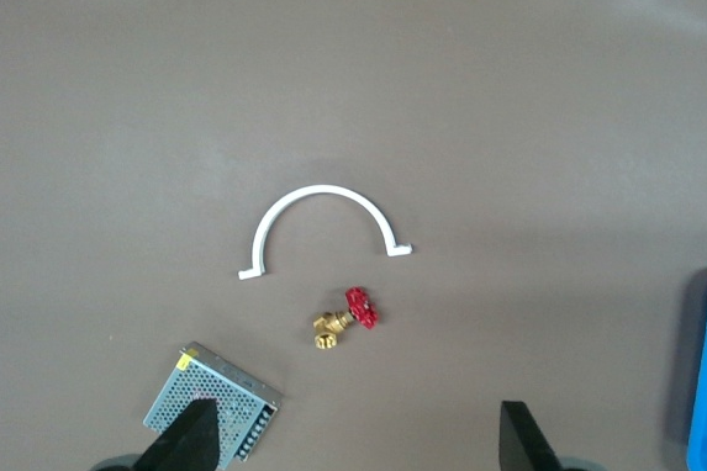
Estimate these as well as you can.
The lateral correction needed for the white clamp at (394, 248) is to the right.
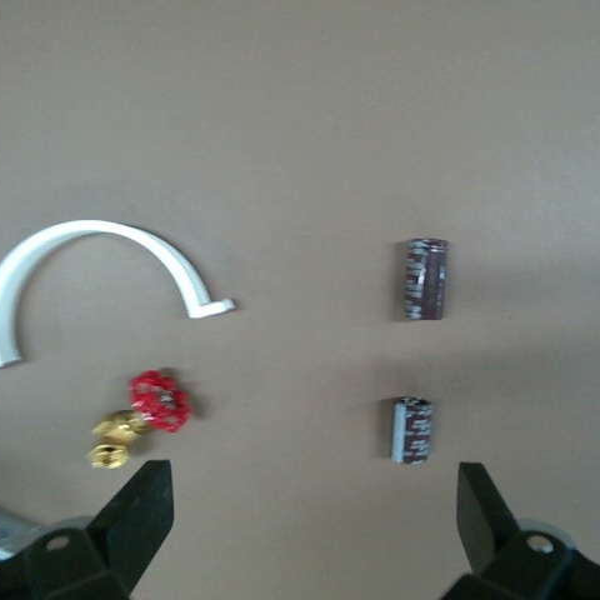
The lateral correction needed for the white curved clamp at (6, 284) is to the left.
